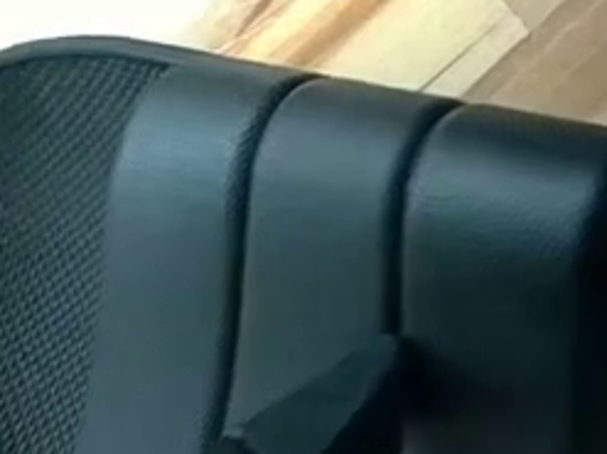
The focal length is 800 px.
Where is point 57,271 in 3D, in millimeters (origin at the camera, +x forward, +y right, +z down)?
(132, -36, 7)

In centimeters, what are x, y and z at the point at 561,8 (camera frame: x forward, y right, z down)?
(12.0, 4.0, -3.5)

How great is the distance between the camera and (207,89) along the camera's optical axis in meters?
0.114

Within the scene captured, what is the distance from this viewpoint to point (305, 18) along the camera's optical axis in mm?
143

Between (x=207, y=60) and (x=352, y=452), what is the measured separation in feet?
0.208

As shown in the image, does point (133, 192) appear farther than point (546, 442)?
Yes

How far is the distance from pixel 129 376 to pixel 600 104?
83mm

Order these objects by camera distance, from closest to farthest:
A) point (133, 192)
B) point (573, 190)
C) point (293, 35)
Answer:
point (573, 190) < point (133, 192) < point (293, 35)

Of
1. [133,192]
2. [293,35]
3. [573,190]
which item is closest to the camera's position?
[573,190]

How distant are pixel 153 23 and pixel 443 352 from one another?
0.090m

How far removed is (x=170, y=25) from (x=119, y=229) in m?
0.050

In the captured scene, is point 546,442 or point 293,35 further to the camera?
point 293,35

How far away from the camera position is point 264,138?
10.8 cm

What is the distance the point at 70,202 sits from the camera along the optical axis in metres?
0.129

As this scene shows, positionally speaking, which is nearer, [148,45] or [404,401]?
[404,401]

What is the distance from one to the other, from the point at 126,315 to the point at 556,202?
6.7cm

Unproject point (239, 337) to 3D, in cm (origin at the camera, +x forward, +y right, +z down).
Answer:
(11.5, -0.8, 1.5)

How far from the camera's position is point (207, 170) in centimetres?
11.2

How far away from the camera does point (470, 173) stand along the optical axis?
94mm

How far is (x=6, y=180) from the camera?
136 millimetres

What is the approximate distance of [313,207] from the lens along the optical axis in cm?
10.5

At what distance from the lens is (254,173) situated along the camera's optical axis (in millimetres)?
108

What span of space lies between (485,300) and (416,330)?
10 mm
